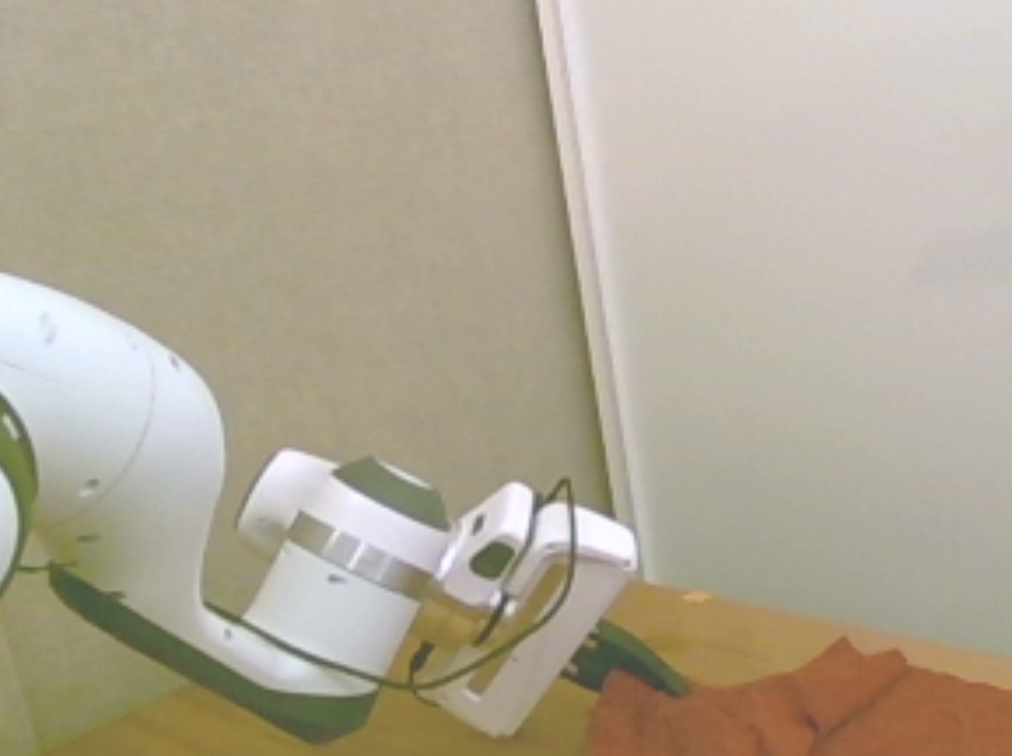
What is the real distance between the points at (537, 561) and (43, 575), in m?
0.339
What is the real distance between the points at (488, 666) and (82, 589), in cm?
36.3
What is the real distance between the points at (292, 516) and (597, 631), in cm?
24.2
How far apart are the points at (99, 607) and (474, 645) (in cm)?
33.3
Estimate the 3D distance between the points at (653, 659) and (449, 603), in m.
0.168
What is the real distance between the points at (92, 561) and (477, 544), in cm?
30.1
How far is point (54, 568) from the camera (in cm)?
69.4
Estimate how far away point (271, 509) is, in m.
0.897
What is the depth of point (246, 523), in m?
0.917
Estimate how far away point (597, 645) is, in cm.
100.0
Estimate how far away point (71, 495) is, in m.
0.646
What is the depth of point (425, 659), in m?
1.013
